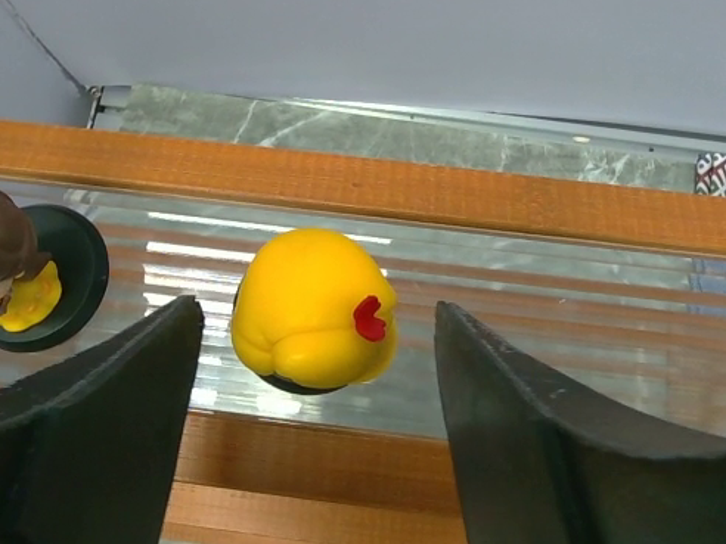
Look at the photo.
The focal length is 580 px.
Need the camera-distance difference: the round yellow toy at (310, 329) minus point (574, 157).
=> I'd say -39 centimetres.
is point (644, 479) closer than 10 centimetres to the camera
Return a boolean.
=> true
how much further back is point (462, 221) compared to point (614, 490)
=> Something like 13 centimetres.
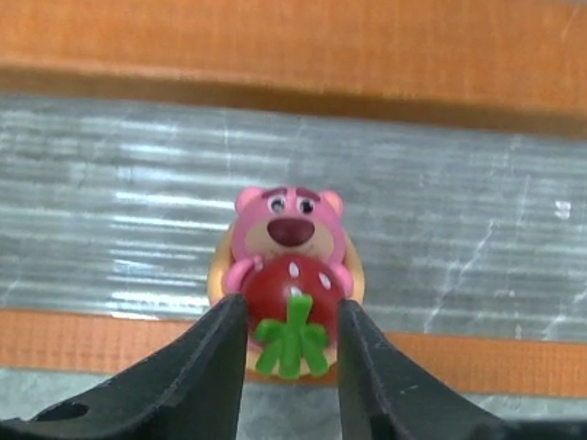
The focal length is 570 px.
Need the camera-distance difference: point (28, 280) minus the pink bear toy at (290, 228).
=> I'd say 5 centimetres.
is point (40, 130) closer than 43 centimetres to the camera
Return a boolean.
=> true
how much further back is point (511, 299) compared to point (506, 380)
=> Something like 3 centimetres.
